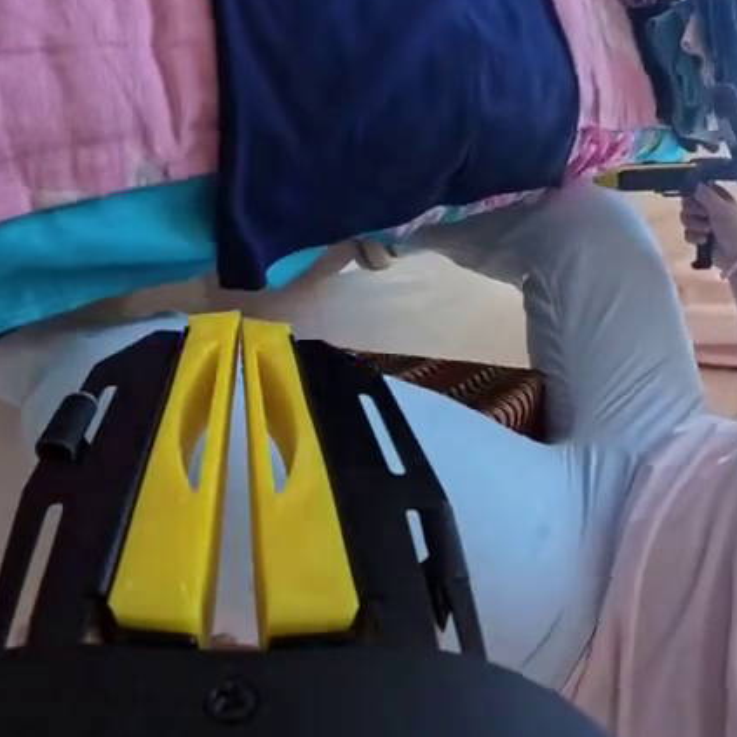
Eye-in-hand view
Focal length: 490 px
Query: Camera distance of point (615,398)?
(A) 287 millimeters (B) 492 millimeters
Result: B
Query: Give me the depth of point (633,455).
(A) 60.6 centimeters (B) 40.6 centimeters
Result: B
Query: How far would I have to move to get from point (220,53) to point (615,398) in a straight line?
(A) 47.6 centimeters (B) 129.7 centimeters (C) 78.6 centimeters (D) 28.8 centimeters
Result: A
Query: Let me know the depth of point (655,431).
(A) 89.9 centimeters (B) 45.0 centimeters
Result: B
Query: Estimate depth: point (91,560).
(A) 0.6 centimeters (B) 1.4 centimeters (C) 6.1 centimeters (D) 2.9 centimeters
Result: C
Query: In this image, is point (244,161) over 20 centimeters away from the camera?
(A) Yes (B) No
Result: A
